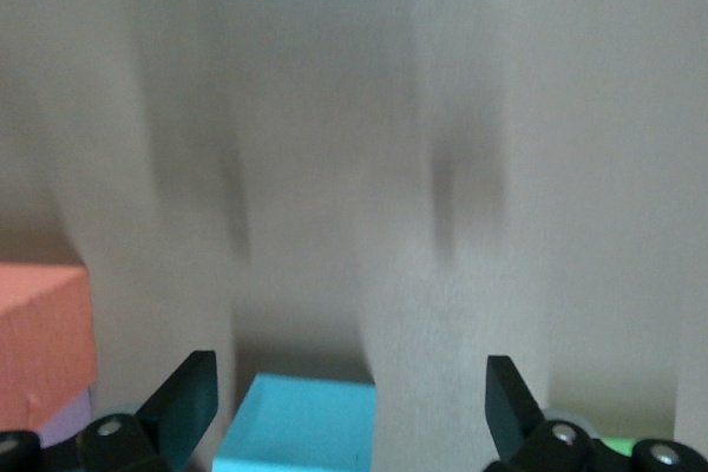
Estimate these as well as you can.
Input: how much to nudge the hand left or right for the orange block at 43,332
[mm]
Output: Roughly 137 mm to the left for the orange block at 43,332.
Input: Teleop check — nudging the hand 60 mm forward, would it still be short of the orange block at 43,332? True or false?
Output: false
